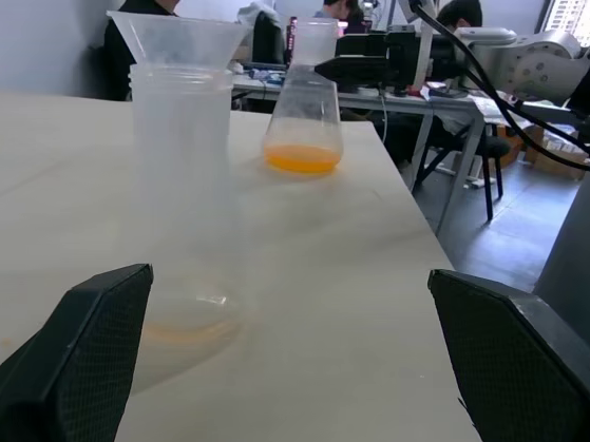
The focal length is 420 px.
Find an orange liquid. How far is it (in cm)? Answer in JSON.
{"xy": [302, 158], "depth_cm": 46.3}
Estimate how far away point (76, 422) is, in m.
0.06
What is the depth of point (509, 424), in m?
0.07
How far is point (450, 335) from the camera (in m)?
0.09
